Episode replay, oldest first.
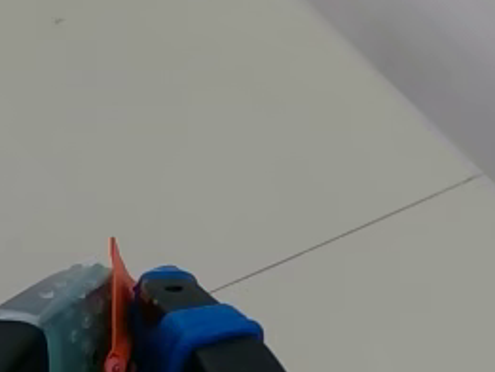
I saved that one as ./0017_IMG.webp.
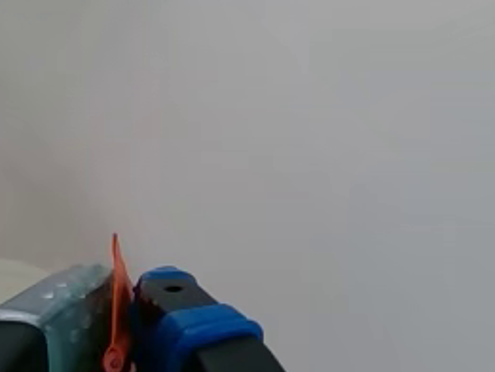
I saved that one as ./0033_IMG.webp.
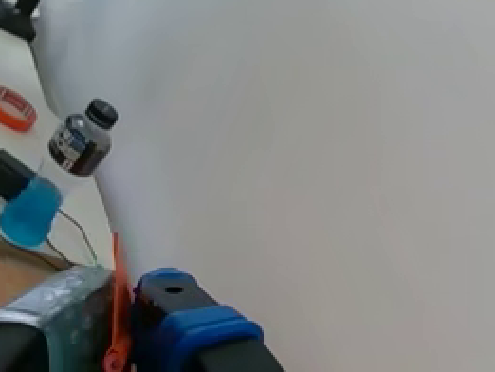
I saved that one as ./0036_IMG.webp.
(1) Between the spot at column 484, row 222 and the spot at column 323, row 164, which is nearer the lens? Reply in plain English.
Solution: I'd say the spot at column 484, row 222.
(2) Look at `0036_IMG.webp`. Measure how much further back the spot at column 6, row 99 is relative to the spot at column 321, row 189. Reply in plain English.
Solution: About 33.0 centimeters.
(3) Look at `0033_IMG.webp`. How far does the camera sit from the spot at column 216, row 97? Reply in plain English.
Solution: Close to 79.8 centimeters.
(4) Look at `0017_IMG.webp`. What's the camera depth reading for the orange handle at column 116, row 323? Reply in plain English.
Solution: It's roughly 12.4 centimeters from the lens.
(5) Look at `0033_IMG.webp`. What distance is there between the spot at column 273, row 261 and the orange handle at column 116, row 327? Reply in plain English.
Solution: My estimate is 61.1 centimeters.
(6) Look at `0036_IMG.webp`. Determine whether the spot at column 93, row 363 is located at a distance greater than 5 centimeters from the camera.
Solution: Yep.
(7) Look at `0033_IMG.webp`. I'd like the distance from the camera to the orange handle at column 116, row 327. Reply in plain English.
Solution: Close to 12.5 centimeters.
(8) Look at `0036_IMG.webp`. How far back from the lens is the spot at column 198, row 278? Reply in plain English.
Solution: 101.2 centimeters or so.
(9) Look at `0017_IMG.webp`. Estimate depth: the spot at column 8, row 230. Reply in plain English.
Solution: It's roughly 32.2 centimeters from the lens.
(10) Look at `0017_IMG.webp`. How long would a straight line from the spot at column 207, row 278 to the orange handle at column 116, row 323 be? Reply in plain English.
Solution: Just about 22.0 centimeters.
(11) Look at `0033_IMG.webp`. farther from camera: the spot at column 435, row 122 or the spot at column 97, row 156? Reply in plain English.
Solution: Looks like the spot at column 97, row 156.
